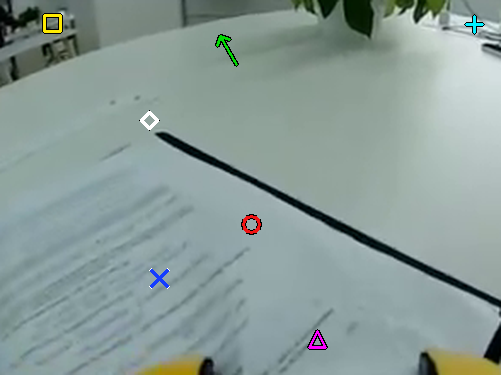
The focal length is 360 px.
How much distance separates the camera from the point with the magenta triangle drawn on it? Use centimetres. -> 12.6
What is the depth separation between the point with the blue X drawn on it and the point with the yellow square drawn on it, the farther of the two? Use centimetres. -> 383.6
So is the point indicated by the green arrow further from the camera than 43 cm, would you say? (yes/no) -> Yes
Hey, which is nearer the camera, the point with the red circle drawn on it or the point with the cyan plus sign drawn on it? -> point with the red circle drawn on it
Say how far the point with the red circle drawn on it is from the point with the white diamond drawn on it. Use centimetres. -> 23.1
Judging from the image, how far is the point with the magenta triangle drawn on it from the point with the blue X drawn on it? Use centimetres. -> 8.0
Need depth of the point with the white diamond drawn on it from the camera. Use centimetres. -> 37.1
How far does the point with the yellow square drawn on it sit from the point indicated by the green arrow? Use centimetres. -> 460.4
